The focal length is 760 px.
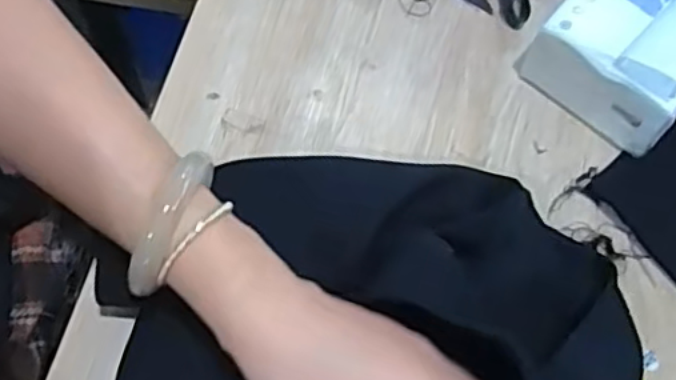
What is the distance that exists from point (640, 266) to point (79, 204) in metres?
0.299

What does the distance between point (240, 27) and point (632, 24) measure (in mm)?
225

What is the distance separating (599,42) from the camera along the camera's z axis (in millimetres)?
422

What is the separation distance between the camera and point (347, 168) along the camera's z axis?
1.362 feet

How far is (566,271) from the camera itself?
1.300 ft

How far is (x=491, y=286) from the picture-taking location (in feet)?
1.225

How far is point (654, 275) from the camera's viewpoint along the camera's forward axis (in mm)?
430

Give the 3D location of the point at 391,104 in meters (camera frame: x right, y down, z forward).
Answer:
(0.032, -0.051, 0.459)

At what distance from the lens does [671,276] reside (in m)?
0.431

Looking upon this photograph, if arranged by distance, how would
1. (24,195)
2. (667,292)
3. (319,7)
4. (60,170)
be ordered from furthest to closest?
(319,7) > (667,292) > (24,195) > (60,170)

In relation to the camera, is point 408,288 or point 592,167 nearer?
point 408,288

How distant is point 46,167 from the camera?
33.0cm

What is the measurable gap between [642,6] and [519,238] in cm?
14.8

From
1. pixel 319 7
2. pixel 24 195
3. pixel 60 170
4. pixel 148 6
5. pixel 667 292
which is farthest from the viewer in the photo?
pixel 148 6

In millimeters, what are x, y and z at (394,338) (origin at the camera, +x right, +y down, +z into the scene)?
(25, 66, 343)

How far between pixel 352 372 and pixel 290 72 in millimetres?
203

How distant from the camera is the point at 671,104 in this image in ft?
1.337

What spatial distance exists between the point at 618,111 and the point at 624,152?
0.093ft

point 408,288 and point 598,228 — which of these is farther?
point 598,228

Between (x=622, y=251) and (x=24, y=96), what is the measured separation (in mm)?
320

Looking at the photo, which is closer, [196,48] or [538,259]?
[538,259]

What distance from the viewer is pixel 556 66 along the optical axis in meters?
0.446

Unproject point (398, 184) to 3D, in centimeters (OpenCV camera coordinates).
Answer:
(3.2, -0.3, 41.1)
